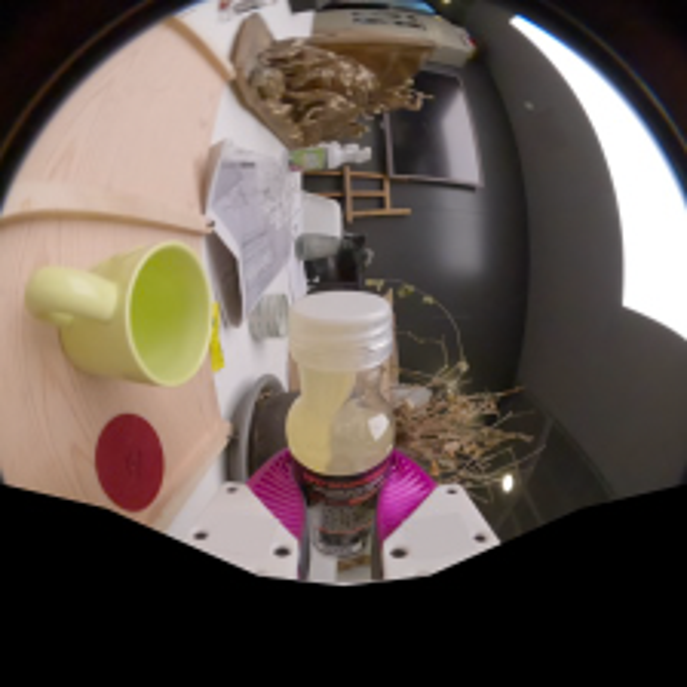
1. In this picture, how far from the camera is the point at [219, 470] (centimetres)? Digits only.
30.8
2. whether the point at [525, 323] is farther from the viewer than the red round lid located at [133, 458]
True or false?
true
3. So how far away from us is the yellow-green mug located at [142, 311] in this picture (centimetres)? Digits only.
15.2
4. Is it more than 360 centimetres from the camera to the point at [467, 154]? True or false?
false
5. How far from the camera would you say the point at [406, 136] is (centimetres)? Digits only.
180.3
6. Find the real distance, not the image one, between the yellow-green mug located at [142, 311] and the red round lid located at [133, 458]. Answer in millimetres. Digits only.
126
